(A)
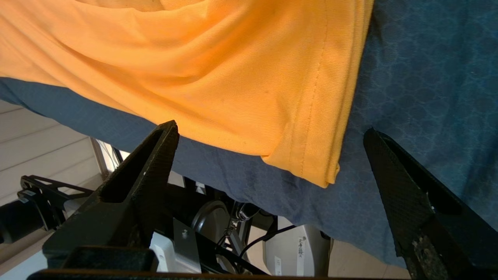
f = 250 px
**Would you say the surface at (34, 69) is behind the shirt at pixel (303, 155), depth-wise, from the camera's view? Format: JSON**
{"estimate": true}

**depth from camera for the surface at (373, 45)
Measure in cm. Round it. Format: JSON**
{"estimate_cm": 11}

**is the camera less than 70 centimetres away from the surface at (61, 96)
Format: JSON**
{"estimate": true}

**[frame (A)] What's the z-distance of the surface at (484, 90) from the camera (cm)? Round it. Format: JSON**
{"estimate_cm": 10}

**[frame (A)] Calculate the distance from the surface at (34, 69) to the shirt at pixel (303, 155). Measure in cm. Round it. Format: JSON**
{"estimate_cm": 31}

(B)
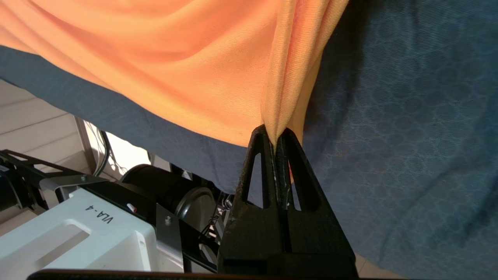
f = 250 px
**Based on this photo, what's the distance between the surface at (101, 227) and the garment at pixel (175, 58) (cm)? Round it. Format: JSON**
{"estimate_cm": 35}

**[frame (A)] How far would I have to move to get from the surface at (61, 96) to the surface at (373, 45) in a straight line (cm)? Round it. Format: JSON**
{"estimate_cm": 33}

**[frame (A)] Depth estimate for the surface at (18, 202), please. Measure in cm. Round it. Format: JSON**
{"estimate_cm": 55}

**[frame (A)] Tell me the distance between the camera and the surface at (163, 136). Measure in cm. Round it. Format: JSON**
{"estimate_cm": 11}

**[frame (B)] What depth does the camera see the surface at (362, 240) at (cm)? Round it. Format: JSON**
{"estimate_cm": 17}

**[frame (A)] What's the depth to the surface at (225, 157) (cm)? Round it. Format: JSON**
{"estimate_cm": 21}

